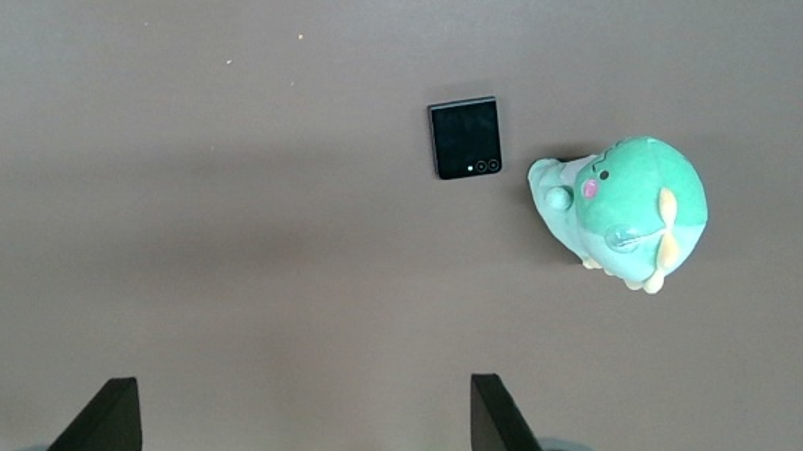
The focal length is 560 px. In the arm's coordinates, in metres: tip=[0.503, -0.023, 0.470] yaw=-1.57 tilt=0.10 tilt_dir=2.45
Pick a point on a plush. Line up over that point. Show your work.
Plush: pixel (621, 209)
Where the gripper would land: (356, 152)
Error right in the image ≈ 0.220 m
Error up in the image ≈ -0.024 m
Image right, in the arm's axes = (cos(yaw), sin(yaw)) = (cos(-1.57), sin(-1.57)) = (0.001, -1.000)
Image up, in the arm's axes = (-sin(yaw), cos(yaw)) = (1.000, 0.001)
Move = error right * image right + error up * image up = 0.220 * (0.001, -1.000) + (-0.024) * (1.000, 0.001) = (-0.024, -0.220) m
New position = tip + move = (0.503, -0.023) + (-0.024, -0.220) = (0.479, -0.243) m
Distance to move = sqrt((-0.024)^2 + (-0.220)^2) = 0.221 m
Lined up before moving (within 0.02 m)? 0.221 >= 0.02, so no
